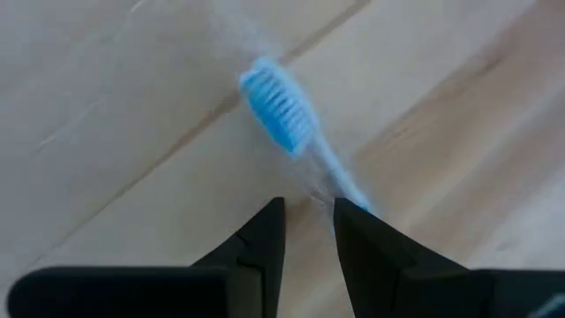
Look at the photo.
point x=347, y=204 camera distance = 0.098 m
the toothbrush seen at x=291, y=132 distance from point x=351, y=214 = 0.033 m
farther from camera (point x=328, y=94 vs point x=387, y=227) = point x=328, y=94
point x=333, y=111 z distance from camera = 0.109 m
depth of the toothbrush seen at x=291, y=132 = 0.098 m
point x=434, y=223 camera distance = 0.131 m
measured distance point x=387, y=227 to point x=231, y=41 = 0.076 m
